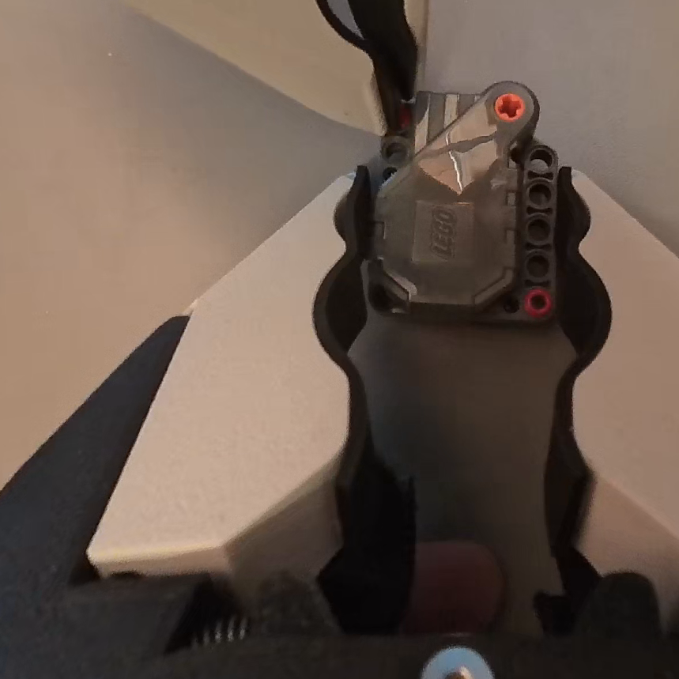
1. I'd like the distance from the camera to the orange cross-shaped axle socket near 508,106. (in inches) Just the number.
5.0
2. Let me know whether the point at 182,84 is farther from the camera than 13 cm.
Yes.
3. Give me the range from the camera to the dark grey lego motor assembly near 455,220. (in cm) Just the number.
12.5
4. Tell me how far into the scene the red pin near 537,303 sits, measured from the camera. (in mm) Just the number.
129
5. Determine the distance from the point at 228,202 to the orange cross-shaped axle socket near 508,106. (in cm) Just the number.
7.1
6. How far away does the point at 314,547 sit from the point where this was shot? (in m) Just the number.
0.076
